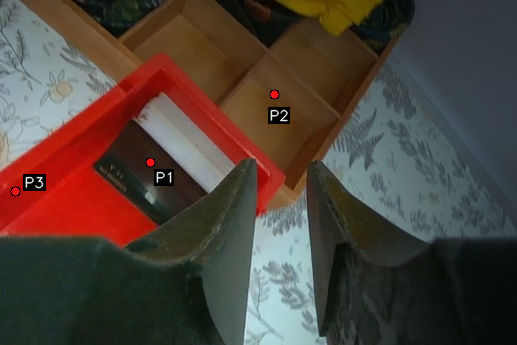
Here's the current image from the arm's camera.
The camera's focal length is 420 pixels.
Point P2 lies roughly 239 mm from the fingertips.
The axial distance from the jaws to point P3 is 34 mm.
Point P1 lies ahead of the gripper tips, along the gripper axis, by 78 mm.
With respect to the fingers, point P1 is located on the left.
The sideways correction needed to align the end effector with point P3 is 148 mm to the left.
